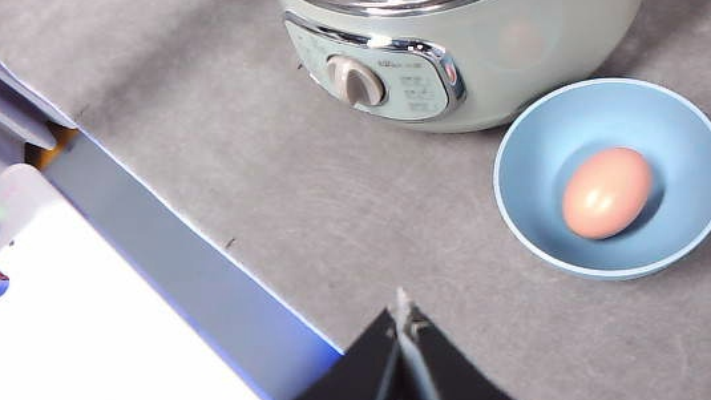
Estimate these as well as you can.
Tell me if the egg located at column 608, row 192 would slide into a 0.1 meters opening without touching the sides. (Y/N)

Y

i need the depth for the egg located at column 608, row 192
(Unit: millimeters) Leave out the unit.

340

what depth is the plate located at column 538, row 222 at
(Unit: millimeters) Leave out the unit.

364

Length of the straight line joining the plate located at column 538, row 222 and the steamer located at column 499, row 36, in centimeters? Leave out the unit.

11.3

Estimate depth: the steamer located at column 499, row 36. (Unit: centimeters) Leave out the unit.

32.6

